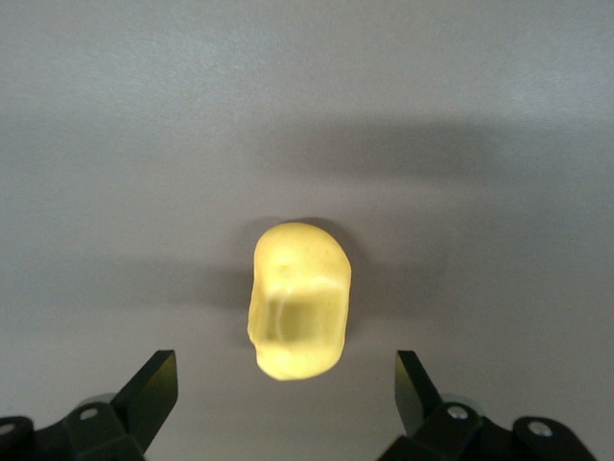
How much more must the gripper move forward for its fingers to be level with the potato in centimetres?
=> 1.2 centimeters
How much should the hand move in the plane normal to the approach direction to point right at the potato?
A) 0.5 centimeters right, 3.1 centimeters up B) 0.5 centimeters right, 3.1 centimeters down
=> A) 0.5 centimeters right, 3.1 centimeters up
